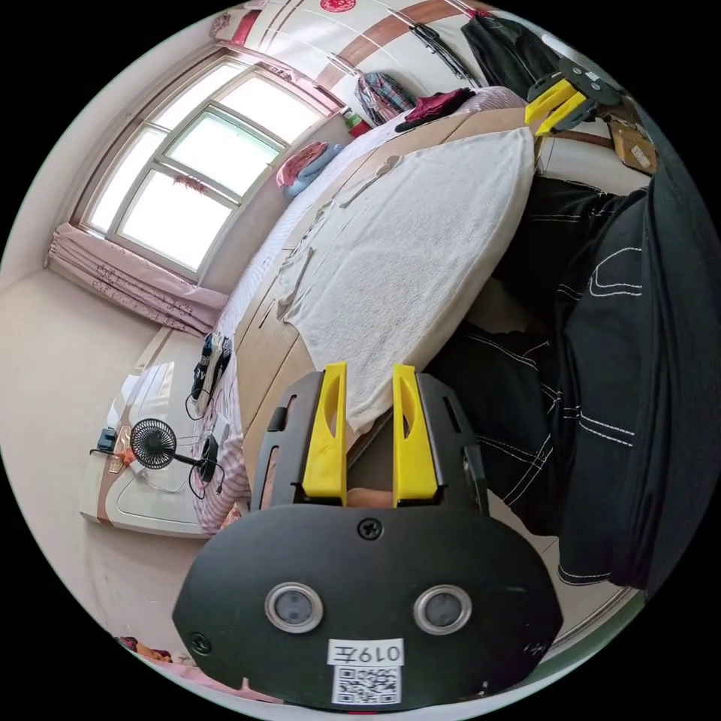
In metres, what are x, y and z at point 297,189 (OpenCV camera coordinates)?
(-0.966, -2.545, 2.301)

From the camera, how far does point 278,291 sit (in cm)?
96.0

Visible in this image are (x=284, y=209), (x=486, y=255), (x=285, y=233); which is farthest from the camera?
(x=284, y=209)

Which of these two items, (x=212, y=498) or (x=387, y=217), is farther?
(x=212, y=498)

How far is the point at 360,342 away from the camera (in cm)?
38.8

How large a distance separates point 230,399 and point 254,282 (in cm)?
137.9

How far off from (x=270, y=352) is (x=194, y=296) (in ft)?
10.053

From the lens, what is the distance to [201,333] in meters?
2.741

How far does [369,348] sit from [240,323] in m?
1.437

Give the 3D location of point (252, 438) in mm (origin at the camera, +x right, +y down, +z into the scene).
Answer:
(-364, 231, 610)

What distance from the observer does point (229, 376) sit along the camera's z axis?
1194mm

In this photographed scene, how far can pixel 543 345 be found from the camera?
0.260 meters

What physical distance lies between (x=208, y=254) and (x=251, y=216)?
3.261 feet

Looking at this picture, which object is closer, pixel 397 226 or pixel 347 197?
pixel 397 226

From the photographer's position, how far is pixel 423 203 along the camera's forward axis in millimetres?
408

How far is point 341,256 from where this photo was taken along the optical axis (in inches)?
22.68

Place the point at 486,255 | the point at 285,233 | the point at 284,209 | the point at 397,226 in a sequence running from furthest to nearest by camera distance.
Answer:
the point at 284,209 → the point at 285,233 → the point at 397,226 → the point at 486,255

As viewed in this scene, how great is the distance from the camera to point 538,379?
0.243 meters

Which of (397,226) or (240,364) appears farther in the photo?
(240,364)

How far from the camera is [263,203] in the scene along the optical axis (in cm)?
253.6

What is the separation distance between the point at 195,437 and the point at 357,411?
1676 mm

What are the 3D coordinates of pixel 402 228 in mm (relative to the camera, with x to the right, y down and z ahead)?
(88, -323, 426)

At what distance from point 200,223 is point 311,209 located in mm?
3008
